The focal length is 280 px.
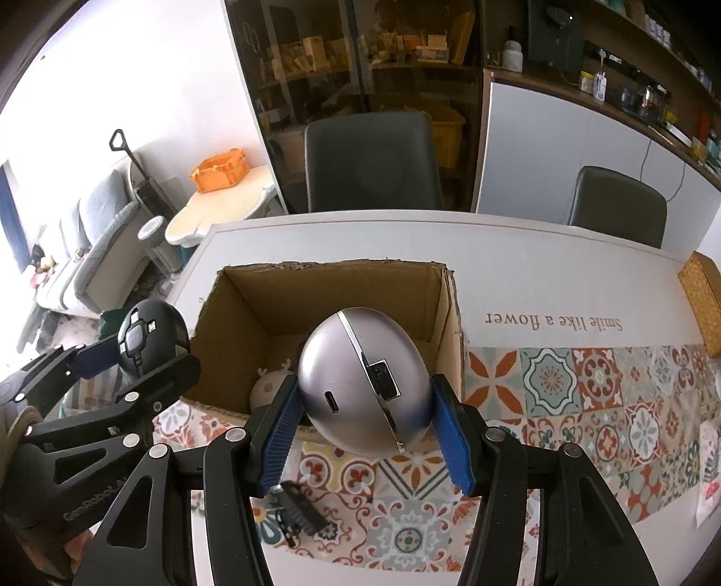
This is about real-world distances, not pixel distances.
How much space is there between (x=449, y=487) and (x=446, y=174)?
1129 mm

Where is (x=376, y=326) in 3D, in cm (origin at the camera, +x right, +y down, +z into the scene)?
(0.4, 0.6, 10.4)

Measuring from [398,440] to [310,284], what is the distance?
8.03 inches

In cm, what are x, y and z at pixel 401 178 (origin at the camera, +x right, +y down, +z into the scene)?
(10.8, -38.9, 75.0)

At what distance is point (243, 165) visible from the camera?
126.5 centimetres

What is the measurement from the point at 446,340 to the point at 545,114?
888mm

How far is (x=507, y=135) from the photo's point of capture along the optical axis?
68.8 cm

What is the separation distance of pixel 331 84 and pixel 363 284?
0.971 metres

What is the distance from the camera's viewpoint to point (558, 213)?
2.840 ft

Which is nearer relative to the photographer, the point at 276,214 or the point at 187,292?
the point at 187,292

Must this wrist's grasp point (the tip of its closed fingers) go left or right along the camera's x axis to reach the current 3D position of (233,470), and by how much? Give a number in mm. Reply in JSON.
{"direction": "left", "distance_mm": 36}

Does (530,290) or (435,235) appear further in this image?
(435,235)

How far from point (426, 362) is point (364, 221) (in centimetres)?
31.7

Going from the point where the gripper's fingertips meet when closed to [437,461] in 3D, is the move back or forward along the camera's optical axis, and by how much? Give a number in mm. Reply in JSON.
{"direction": "forward", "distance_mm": 147}

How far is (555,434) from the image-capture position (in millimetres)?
264

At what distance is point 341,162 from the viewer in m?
0.731

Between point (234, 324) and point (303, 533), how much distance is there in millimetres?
259

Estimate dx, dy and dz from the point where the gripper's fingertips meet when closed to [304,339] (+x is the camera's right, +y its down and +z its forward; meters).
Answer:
(-0.082, 0.002, 0.239)

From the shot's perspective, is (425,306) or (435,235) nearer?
(425,306)

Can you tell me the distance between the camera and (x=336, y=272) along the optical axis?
25.9 centimetres

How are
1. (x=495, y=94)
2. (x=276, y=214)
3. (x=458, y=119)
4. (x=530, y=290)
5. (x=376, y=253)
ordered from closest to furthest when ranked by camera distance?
1. (x=530, y=290)
2. (x=376, y=253)
3. (x=495, y=94)
4. (x=458, y=119)
5. (x=276, y=214)

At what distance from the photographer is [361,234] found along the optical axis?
0.507 meters

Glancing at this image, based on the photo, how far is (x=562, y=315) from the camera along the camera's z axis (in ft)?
1.172

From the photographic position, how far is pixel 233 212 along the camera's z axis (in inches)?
42.57

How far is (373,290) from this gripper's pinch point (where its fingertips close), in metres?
0.156

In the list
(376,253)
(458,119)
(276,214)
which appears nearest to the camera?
(376,253)

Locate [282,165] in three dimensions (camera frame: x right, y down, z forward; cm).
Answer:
(-36.2, -63.7, 106.4)
